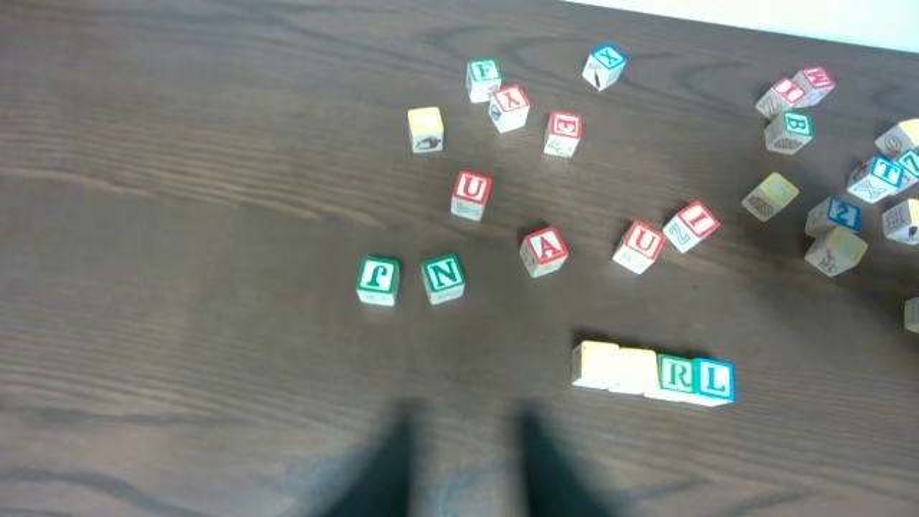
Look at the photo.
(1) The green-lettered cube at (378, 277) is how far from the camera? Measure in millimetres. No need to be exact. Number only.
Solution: 377
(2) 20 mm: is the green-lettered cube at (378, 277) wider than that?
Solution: Yep.
